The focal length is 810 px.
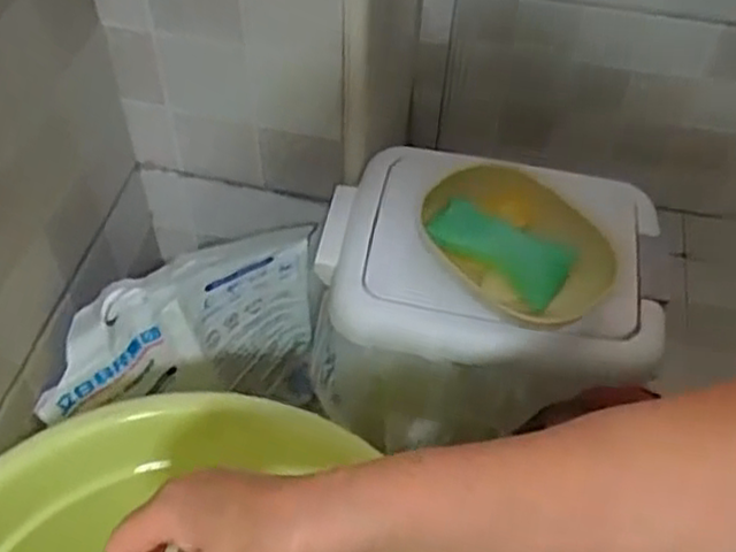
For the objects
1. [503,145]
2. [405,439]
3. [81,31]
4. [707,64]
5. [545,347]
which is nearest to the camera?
[545,347]

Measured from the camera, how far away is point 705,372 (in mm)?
1059

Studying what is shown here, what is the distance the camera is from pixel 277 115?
26.39 inches

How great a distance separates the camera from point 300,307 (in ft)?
2.689

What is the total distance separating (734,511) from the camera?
33.4 cm

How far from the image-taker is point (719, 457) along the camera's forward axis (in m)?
0.335

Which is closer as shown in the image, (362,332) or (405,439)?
(362,332)

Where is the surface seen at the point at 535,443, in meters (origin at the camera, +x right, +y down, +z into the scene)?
(0.074, 0.074, 0.356)

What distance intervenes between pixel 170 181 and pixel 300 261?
142 millimetres

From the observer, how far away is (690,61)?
1.014m

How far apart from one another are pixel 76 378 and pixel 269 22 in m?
0.319

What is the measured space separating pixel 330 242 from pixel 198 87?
169 mm

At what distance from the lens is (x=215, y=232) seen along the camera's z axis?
31.16 inches

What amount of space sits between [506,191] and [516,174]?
0.020 metres

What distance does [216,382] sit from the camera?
790 mm

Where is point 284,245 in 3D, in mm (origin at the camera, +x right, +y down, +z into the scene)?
(-75, -27, 726)

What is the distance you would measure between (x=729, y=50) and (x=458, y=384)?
589 millimetres

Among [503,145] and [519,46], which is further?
[503,145]

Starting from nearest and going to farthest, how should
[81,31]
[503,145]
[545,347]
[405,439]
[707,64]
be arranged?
1. [545,347]
2. [81,31]
3. [405,439]
4. [707,64]
5. [503,145]

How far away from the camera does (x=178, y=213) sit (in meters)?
0.782

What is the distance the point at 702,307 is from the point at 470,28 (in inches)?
19.06

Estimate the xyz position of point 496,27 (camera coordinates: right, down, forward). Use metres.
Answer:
(0.160, -0.310, 1.010)
